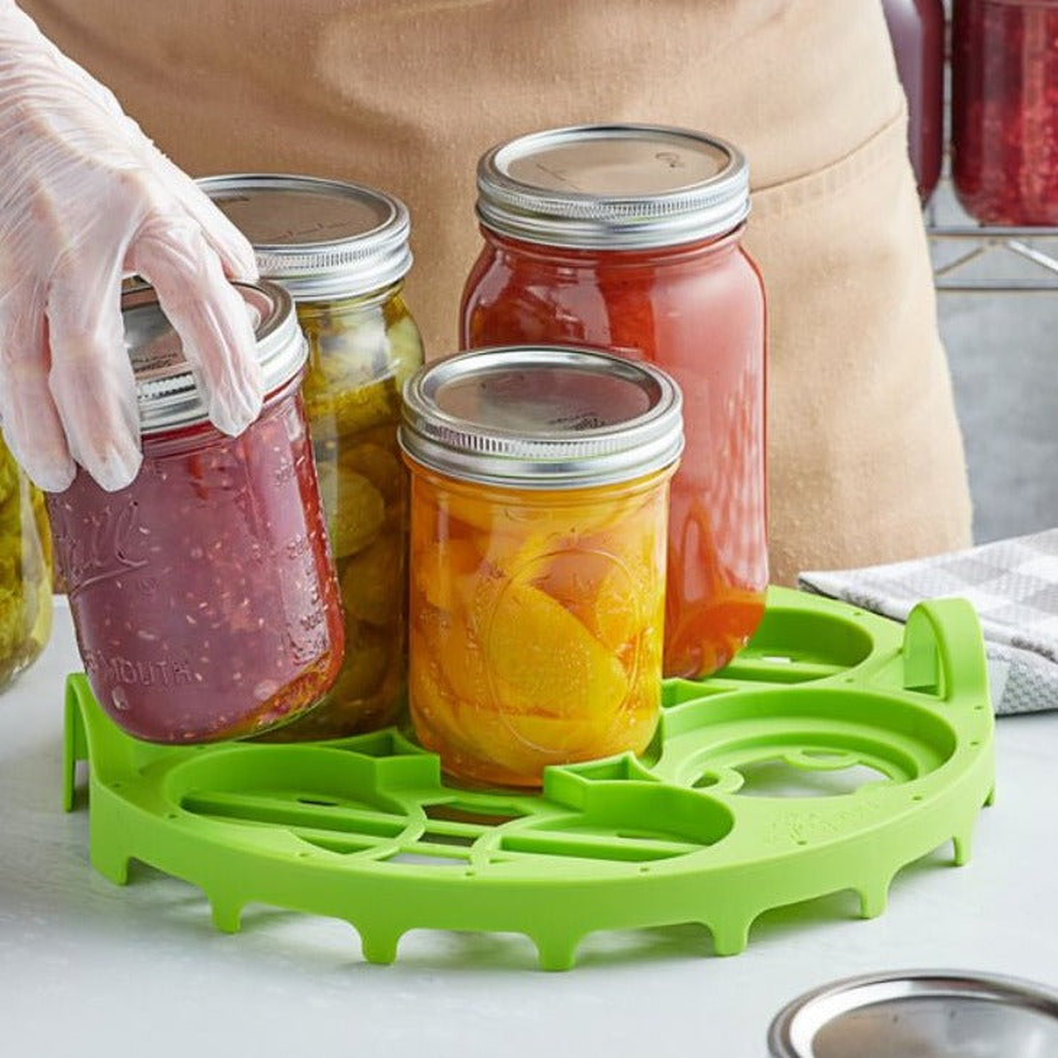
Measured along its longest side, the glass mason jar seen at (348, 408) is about 18 centimetres.
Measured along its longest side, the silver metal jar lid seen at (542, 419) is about 9 centimetres.
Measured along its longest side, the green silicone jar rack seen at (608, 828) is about 29 centimetres.
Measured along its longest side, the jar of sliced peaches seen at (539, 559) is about 14 centimetres.
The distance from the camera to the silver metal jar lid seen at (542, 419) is 113 centimetres.
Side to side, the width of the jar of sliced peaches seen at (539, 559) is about 8 centimetres.
